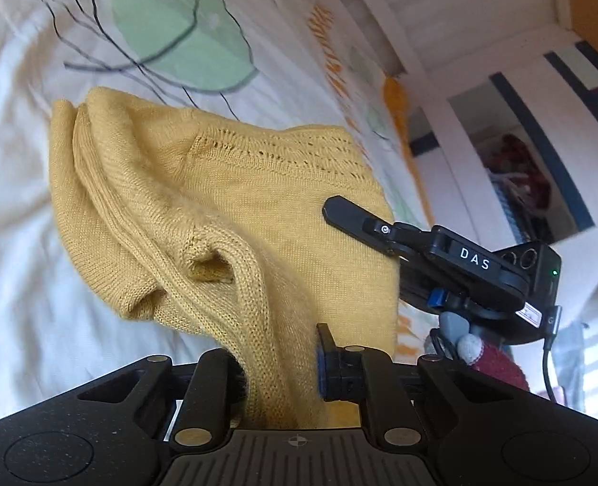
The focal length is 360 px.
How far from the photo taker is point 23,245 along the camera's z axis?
5.06 inches

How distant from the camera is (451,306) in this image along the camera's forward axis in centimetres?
24.0

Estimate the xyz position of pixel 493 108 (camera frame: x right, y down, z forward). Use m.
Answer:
(0.929, -0.651, 1.424)

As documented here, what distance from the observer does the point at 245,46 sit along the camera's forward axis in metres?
0.420

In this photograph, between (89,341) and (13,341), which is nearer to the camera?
(13,341)

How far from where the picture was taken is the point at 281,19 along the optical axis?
587mm

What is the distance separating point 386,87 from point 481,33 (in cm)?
51.5

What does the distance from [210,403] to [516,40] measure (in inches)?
64.48

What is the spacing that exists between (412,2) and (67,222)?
4.350 feet

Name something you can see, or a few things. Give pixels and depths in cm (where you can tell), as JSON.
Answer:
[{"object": "sweater", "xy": [225, 219]}, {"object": "wardrobe", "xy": [538, 134], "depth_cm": 96.0}]

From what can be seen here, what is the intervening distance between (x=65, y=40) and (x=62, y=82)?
4.3cm

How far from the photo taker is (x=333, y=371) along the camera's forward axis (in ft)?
0.330

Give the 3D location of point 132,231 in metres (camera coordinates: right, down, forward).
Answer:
(-0.069, -0.005, 0.135)

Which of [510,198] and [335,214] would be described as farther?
[510,198]

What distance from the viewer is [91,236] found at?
0.144 metres

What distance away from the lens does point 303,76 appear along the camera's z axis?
0.552 metres

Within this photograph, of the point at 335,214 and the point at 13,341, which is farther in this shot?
the point at 335,214

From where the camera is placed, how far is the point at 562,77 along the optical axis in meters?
0.945
